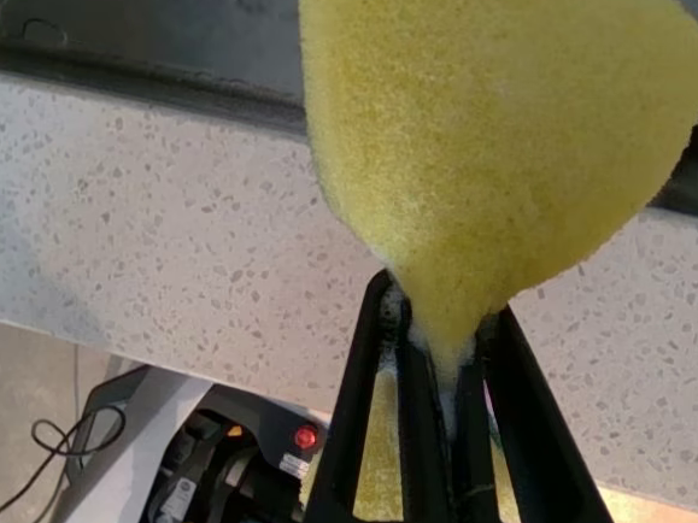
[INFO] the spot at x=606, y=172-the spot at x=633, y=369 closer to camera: The spot at x=606, y=172.
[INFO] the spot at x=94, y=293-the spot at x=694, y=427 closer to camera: The spot at x=694, y=427.
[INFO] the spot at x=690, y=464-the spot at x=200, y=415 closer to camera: The spot at x=690, y=464.
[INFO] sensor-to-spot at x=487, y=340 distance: 12.2 centimetres.
